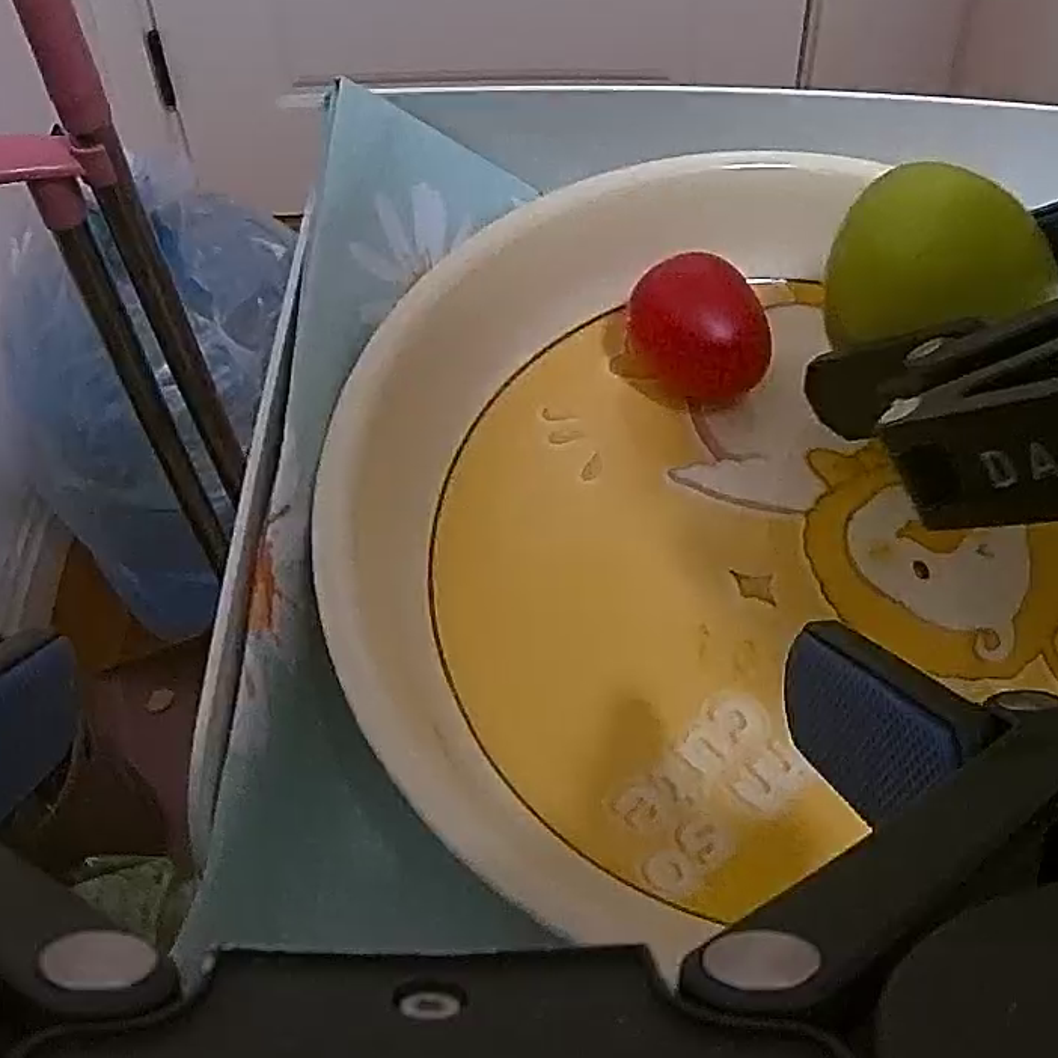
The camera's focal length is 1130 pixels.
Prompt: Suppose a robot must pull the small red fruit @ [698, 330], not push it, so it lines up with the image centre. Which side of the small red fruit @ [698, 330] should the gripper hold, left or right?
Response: left

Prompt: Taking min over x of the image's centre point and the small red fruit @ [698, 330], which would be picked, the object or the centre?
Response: the centre

